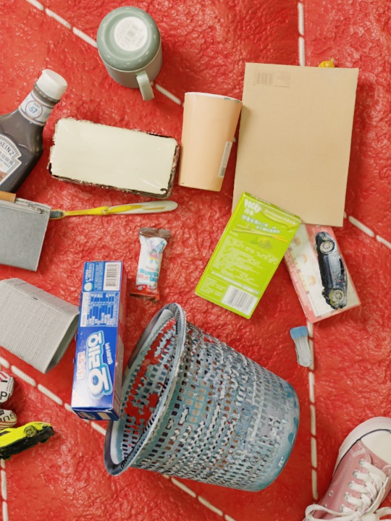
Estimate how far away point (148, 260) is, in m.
0.913
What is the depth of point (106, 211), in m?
0.920
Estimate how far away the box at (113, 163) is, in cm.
89.5
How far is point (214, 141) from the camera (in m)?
0.854
